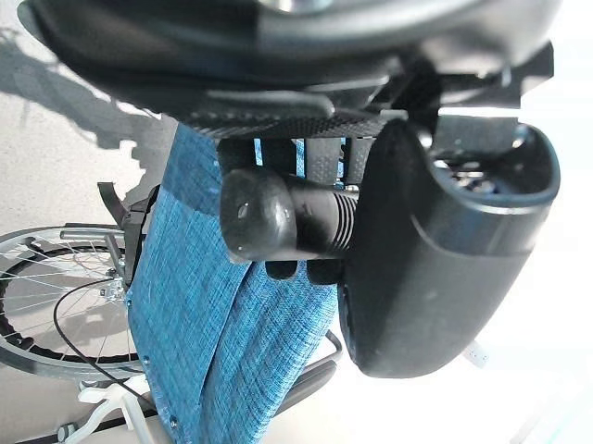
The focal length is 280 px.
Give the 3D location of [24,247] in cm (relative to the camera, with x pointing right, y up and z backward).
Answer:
(-64.7, -4.6, -62.4)

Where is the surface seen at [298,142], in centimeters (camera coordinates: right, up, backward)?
(-0.6, 4.2, -13.8)

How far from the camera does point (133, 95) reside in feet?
0.181

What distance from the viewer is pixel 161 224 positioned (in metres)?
0.420

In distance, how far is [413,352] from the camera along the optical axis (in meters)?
0.063

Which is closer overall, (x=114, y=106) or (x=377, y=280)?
(x=377, y=280)

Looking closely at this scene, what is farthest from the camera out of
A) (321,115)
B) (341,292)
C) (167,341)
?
(167,341)

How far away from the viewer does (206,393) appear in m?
0.320

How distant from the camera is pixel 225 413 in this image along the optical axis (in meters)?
0.283

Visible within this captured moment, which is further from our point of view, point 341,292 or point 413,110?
point 341,292

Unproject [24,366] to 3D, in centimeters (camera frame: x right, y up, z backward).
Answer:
(-52.2, -25.4, -49.5)

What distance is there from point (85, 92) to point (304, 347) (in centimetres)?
69.4

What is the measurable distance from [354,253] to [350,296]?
0.039ft

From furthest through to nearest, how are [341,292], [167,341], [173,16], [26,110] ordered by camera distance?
[26,110] > [167,341] > [341,292] > [173,16]

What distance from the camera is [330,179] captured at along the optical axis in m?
0.128

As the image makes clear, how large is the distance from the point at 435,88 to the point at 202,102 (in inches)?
1.74

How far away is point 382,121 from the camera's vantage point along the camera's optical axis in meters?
0.067

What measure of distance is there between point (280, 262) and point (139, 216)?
0.623m

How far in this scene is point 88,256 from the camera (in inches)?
28.39

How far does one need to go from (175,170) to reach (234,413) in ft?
1.014

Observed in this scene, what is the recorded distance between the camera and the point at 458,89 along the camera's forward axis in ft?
0.163

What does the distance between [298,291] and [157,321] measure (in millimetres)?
304

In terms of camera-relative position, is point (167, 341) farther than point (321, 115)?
Yes
